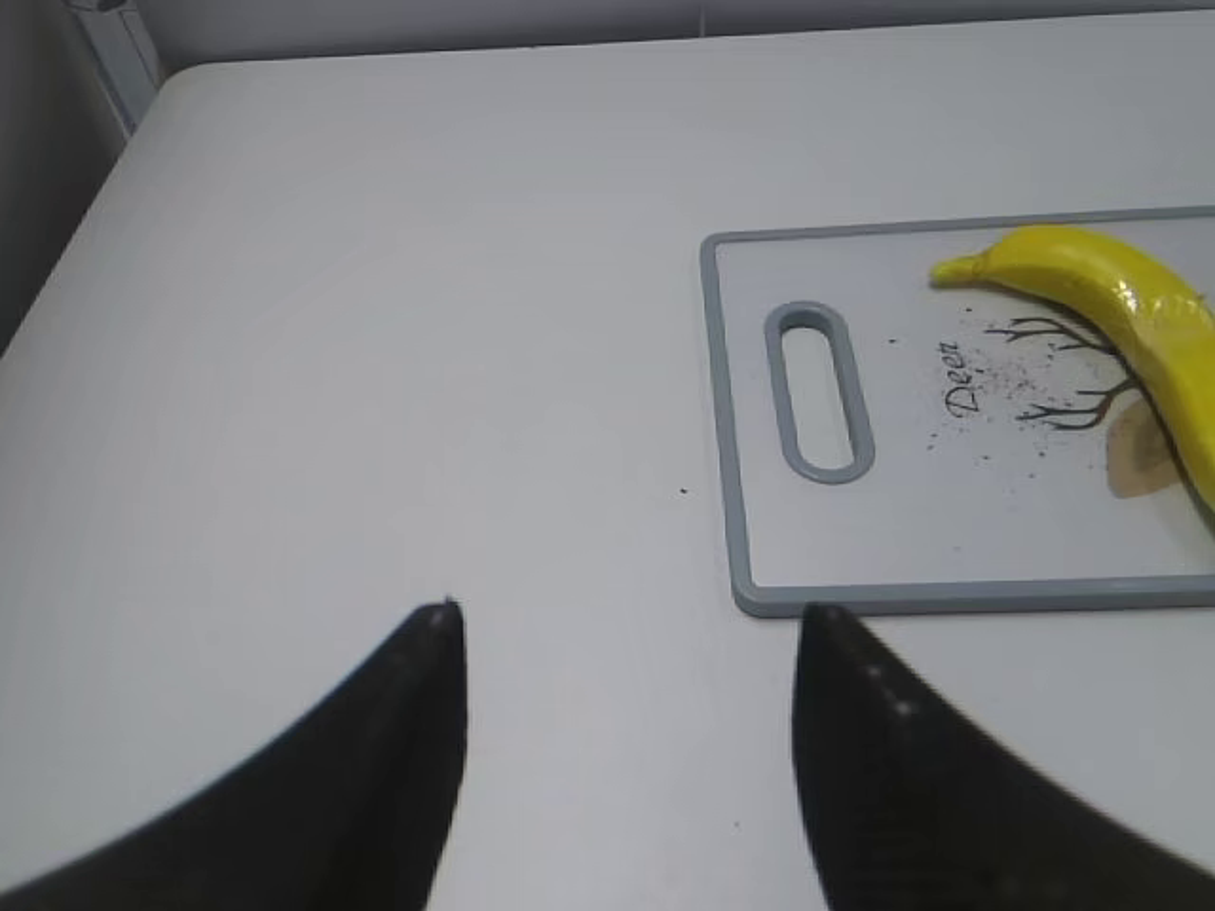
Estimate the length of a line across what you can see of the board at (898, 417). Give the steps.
Actual size ≈ 18.8 cm
Edges: (716, 424), (1147, 409)
Size in pixels = sqrt((1147 - 716)^2 + (424 - 409)^2) = 431 px
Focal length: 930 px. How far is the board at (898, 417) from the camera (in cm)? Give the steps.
Depth = focal length * actual size / size in pixels = 930 * 18.8 / 431 = 40.6 cm
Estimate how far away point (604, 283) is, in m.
0.499
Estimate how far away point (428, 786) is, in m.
0.101
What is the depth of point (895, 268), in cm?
48.3
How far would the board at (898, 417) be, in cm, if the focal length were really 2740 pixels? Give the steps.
Depth = focal length * actual size / size in pixels = 2740 * 18.8 / 431 = 119.5 cm
